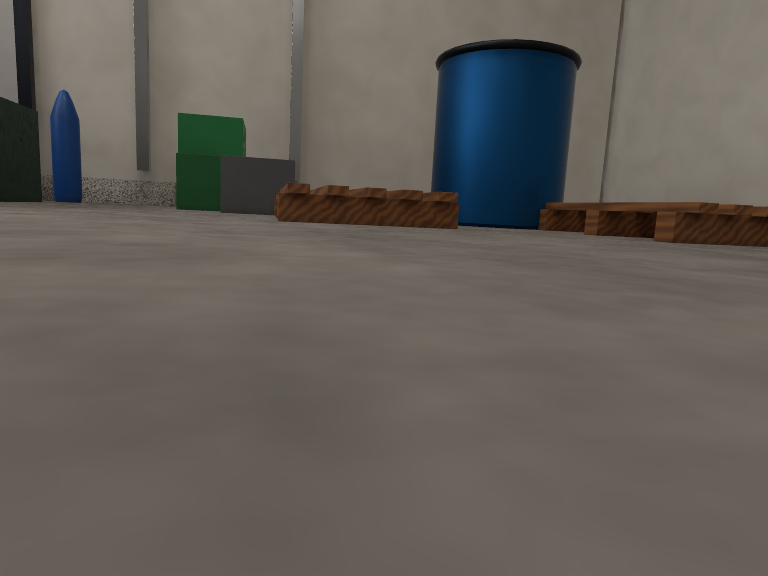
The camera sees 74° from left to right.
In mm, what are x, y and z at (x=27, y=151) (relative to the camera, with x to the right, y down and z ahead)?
(-2368, -907, 3414)

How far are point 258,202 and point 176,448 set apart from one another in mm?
3223

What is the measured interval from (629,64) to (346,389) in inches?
240.84

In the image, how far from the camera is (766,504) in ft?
0.440

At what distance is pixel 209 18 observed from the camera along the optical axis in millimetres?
4505

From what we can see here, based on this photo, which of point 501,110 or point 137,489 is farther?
point 501,110

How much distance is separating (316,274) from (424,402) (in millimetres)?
362

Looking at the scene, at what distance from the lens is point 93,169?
4.492 metres

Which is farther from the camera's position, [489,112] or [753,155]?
[753,155]

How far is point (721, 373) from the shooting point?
252mm

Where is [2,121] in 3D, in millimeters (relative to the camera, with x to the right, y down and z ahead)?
(-2291, -1000, 3086)

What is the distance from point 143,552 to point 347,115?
200.35 inches

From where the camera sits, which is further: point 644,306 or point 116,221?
point 116,221

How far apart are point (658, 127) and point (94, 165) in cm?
515.6

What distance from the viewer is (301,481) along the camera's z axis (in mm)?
134

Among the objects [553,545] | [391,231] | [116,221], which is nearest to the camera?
[553,545]

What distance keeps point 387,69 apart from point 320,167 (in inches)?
44.59

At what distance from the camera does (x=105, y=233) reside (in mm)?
966

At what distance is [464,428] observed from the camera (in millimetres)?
172

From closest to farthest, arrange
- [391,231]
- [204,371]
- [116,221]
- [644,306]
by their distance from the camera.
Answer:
[204,371] → [644,306] → [116,221] → [391,231]

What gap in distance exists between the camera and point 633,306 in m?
0.440

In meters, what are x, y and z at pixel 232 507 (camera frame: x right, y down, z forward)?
(-0.036, 0.052, 0.121)

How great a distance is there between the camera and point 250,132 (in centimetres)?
472.6
